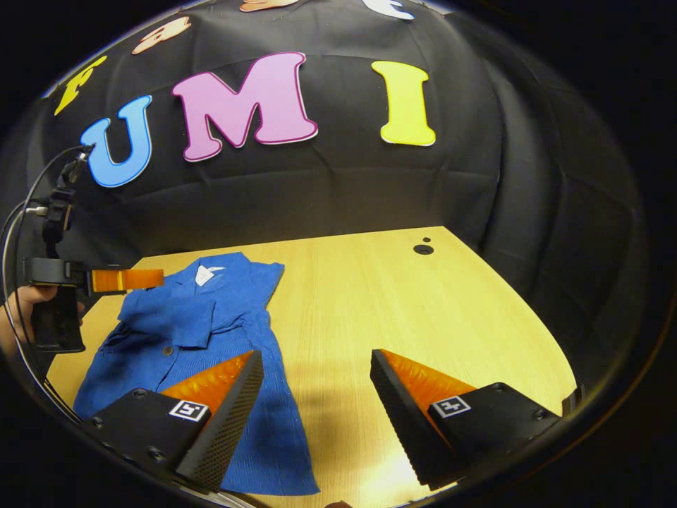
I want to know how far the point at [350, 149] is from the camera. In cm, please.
roughly 50.7 cm

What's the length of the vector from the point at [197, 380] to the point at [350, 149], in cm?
roughly 57.2 cm

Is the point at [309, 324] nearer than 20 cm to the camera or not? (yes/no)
no

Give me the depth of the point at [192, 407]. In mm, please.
roughly 53 mm

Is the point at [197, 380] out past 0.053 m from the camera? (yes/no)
yes

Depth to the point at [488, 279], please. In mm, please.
roughly 440 mm

